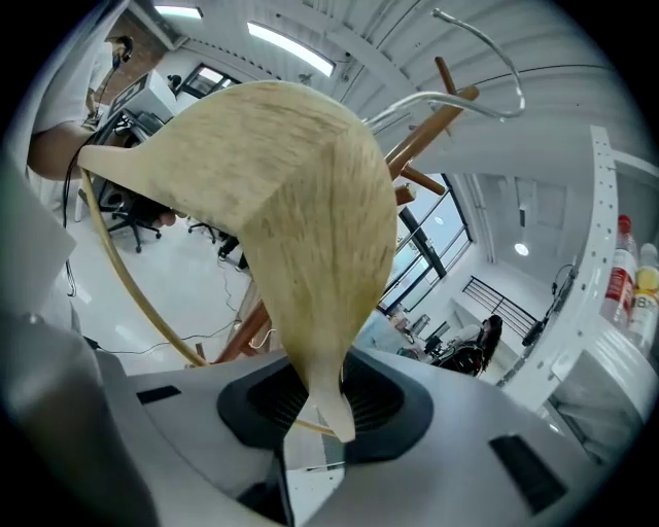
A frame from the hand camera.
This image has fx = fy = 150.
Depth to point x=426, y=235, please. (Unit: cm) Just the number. 417.9
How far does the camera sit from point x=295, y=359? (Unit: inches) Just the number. 3.1
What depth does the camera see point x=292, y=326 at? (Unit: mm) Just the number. 71
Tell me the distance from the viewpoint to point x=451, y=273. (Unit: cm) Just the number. 487.3
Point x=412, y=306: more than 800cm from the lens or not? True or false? False
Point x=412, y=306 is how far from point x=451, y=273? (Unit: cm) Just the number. 190.5
